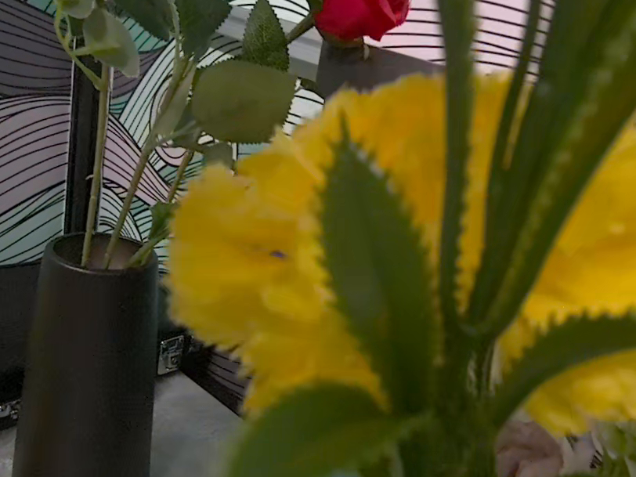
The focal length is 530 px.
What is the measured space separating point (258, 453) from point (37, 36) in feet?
2.578

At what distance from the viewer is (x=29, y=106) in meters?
0.745

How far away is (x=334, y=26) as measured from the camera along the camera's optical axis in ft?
1.008

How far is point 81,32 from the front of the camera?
0.266 metres

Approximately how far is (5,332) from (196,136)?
36.9cm

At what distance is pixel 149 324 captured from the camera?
16.88 inches

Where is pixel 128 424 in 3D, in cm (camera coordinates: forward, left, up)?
(44.0, 14.3, -13.6)

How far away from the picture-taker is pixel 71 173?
80.3cm

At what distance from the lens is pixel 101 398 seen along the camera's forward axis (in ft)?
1.368

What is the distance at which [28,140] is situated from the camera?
0.758 metres

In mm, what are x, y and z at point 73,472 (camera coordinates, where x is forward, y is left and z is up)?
(430, 178, -165)

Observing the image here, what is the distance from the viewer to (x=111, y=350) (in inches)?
16.13

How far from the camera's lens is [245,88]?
0.939ft

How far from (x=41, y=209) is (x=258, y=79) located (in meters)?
0.616

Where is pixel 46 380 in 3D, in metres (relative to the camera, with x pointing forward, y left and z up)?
(0.413, 0.188, -0.095)
